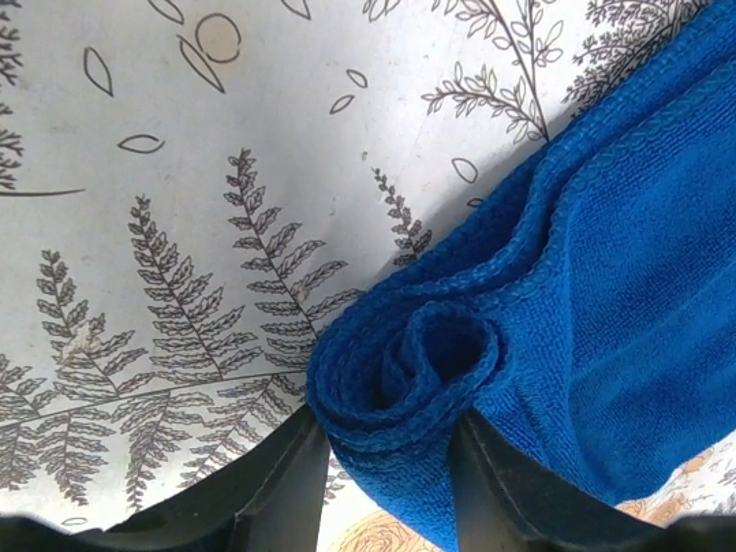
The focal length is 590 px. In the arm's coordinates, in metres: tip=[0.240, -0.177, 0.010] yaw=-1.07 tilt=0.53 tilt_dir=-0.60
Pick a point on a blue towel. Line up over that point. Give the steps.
Blue towel: at (662, 232)
Where the gripper would land: (387, 410)
Error right in the image ≈ 0.085 m
Error up in the image ≈ 0.030 m
Image right, in the arm's axes = (cos(yaw), sin(yaw)) = (cos(-1.07), sin(-1.07)) = (0.480, -0.877)
Image up, in the arm's axes = (-sin(yaw), cos(yaw)) = (0.877, 0.480)
Move = error right · image right + error up · image up = 0.085 · (0.480, -0.877) + 0.030 · (0.877, 0.480) = (0.067, -0.060) m
New position = tip + move = (0.240, -0.177) + (0.067, -0.060) = (0.307, -0.237) m
Distance to move = √(0.067² + (-0.060)²) = 0.090 m
Lined up to begin with (within 0.02 m)? 0.090 ≥ 0.02, so no
